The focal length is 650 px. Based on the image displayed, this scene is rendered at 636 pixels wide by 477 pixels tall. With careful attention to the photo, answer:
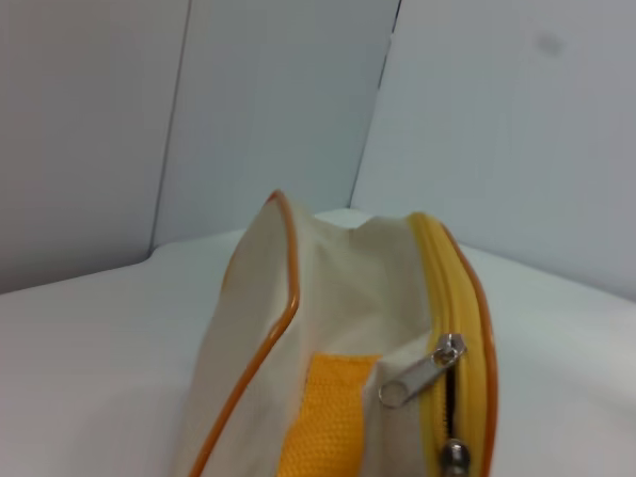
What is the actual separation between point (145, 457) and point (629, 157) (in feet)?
2.271

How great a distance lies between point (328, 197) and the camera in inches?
34.99

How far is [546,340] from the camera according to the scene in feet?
1.965

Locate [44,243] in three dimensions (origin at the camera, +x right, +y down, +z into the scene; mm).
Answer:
(-202, 4, 481)

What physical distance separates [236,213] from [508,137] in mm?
382

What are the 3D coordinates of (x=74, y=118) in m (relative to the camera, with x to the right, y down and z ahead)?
(-0.176, -0.086, 0.469)

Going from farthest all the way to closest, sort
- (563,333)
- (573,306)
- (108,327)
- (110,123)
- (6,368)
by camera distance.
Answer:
(573,306)
(563,333)
(110,123)
(108,327)
(6,368)

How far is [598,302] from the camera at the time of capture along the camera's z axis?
758mm

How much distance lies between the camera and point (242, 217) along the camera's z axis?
2.335ft

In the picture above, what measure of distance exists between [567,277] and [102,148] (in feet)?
1.971

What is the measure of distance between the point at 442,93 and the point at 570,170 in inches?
7.60

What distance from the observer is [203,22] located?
557 mm

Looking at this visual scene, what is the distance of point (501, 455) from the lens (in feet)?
1.275

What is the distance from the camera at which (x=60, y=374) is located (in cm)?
36.3

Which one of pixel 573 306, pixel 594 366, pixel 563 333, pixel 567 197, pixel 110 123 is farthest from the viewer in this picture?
pixel 567 197

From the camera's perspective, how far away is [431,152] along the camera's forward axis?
0.898 meters

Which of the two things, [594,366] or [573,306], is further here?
[573,306]

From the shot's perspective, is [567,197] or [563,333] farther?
[567,197]

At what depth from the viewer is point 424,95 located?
892 mm

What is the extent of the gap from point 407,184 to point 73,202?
0.531 meters

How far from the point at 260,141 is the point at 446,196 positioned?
31.6 centimetres

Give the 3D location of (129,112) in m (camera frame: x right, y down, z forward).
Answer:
(-0.149, -0.100, 0.516)

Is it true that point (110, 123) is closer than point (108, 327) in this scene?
No
